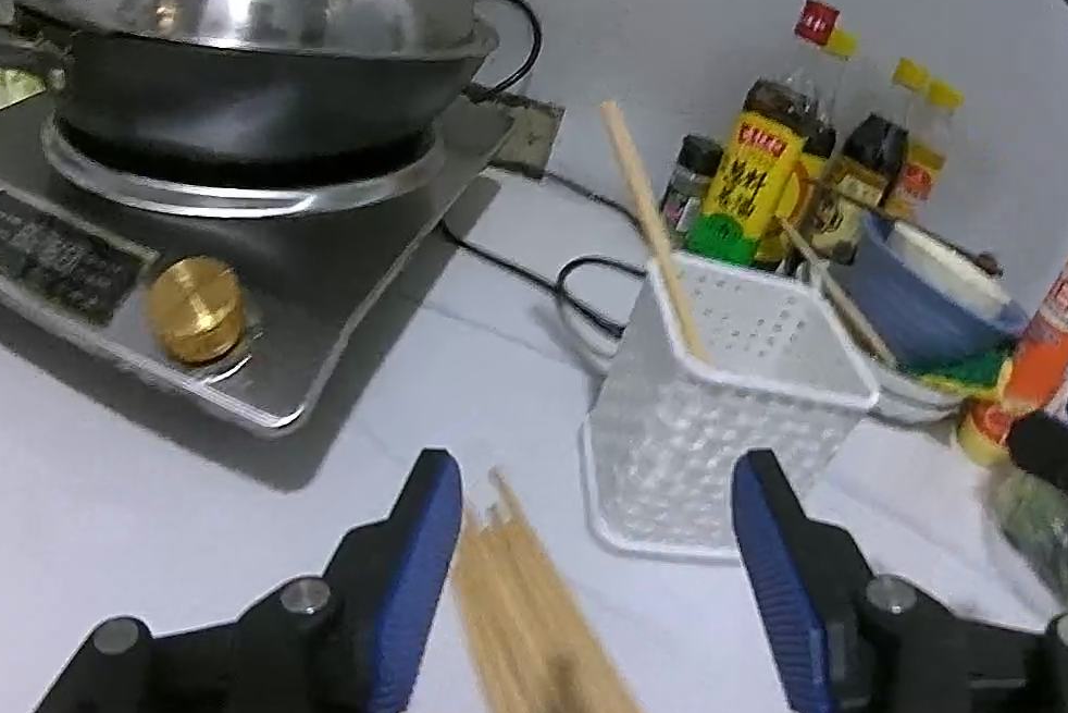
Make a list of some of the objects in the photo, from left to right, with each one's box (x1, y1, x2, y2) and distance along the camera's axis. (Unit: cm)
- white plastic basket: [582, 255, 878, 561], 27.2 cm
- wooden chopstick: [599, 100, 711, 365], 31.9 cm
- small black-lidded jar: [660, 134, 723, 248], 57.4 cm
- blue bowl: [832, 216, 1029, 368], 45.4 cm

